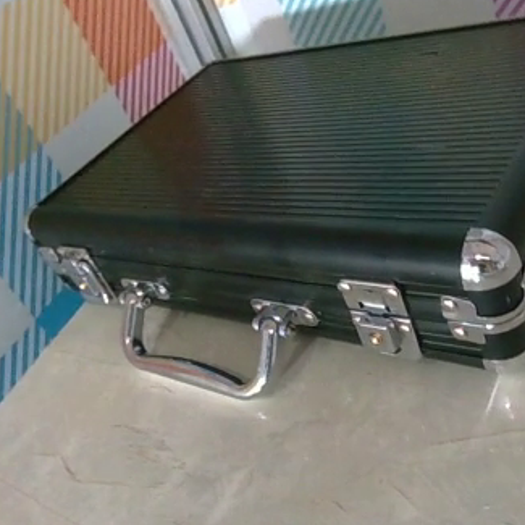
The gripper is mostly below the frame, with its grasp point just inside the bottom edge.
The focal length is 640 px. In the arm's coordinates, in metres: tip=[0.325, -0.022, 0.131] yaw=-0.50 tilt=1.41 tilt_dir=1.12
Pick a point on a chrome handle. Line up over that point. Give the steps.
Chrome handle: at (196, 373)
Going straight down, the gripper lands: below the picture
Offset right in the picture ≈ -0.087 m
Offset up in the picture ≈ 0.163 m
Picture right, in the arm's axes = (cos(yaw), sin(yaw)) = (cos(-0.50), sin(-0.50)) = (0.878, -0.479)
Picture up, in the arm's axes = (-sin(yaw), cos(yaw)) = (0.479, 0.878)
Move = offset right × picture right + offset up × picture up = -0.087 × (0.878, -0.479) + 0.163 × (0.479, 0.878) = (0.002, 0.185) m
New position = tip + move = (0.325, -0.022) + (0.002, 0.185) = (0.327, 0.163) m
Length of the move = √(0.002² + 0.185²) = 0.185 m
Lined up to begin with (within 0.02 m)? 0.185 ≥ 0.02, so no
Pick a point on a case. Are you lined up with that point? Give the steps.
Case: at (341, 167)
Going straight down, the gripper lands: below the picture
Offset right in the picture ≈ 0.005 m
Offset up in the picture ≈ 0.204 m
Picture right, in the arm's axes = (cos(yaw), sin(yaw)) = (cos(-0.50), sin(-0.50)) = (0.878, -0.479)
Picture up, in the arm's axes = (-sin(yaw), cos(yaw)) = (0.479, 0.878)
Move = offset right × picture right + offset up × picture up = 0.005 × (0.878, -0.479) + 0.204 × (0.479, 0.878) = (0.102, 0.177) m
New position = tip + move = (0.325, -0.022) + (0.102, 0.177) = (0.427, 0.155) m
Length of the move = √(0.102² + 0.177²) = 0.204 m
Lined up (within 0.02 m)? 0.204 ≥ 0.02, so no
